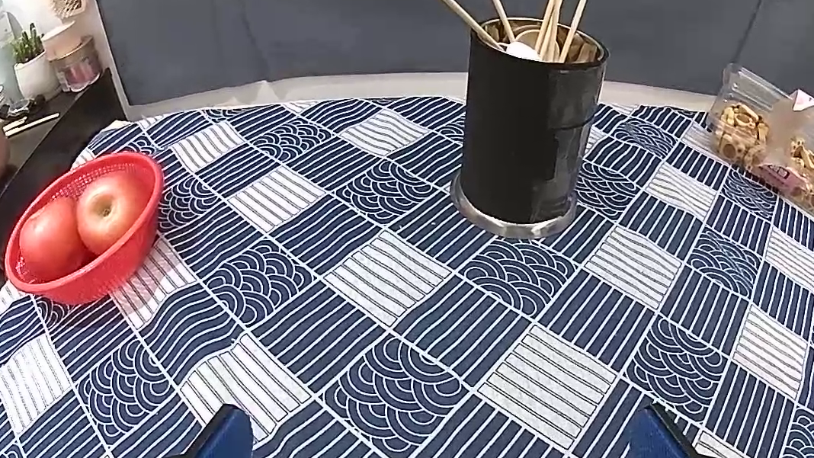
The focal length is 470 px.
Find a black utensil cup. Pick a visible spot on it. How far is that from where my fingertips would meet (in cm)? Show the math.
Where the fingertips would meet: pixel (436, 399), depth ≈ 13.1 cm
Black utensil cup: pixel (526, 110), depth ≈ 31.5 cm
Forward = object depth − fingertip depth = 31.5 − 13.1 = 18.4 cm
Right of the fingertips ≈ 6.3 cm
Down from the fingertips ≈ -15.3 cm
Distance = √(forward² + right² + down²) = √(18.4² + 6.3² + (-15.3)²) = 24.7 cm
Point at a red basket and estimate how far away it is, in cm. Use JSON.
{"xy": [120, 261], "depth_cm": 31.9}
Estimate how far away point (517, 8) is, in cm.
52.1
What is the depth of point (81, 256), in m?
0.33
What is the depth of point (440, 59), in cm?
57.8
